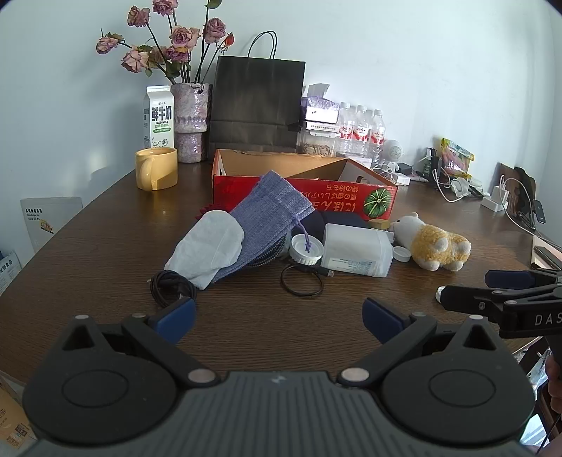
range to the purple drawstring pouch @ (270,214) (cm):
30
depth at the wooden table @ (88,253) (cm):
29
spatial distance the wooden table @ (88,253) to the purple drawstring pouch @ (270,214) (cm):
25
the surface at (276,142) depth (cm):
73
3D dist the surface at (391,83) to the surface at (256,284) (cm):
88
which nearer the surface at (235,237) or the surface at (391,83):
surface at (235,237)
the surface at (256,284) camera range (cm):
28
